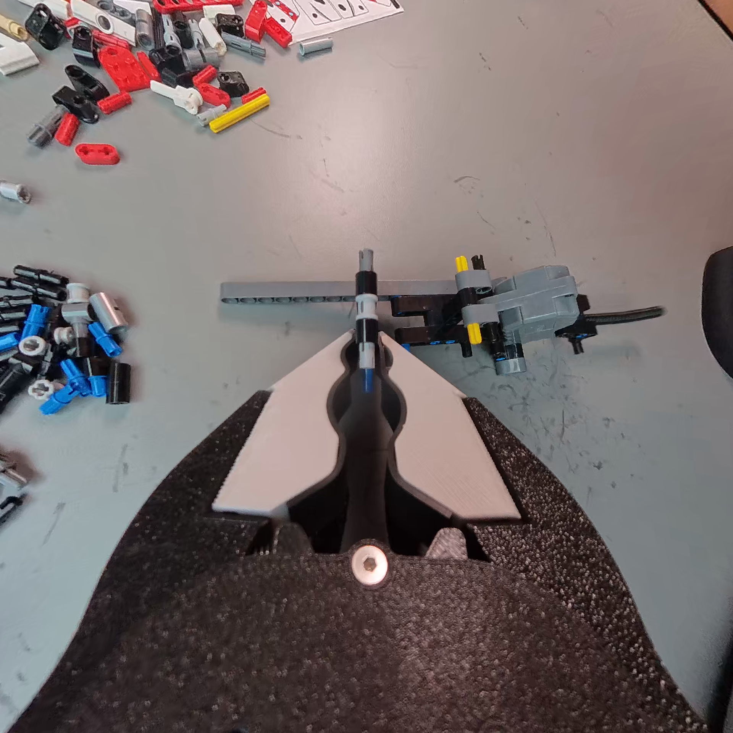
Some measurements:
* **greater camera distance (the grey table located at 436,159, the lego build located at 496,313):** the grey table
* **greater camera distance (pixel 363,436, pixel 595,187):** pixel 595,187
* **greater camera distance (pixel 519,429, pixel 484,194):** pixel 484,194
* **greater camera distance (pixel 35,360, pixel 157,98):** pixel 157,98
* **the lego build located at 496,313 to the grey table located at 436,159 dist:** 135 mm
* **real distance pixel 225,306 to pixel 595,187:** 285 mm
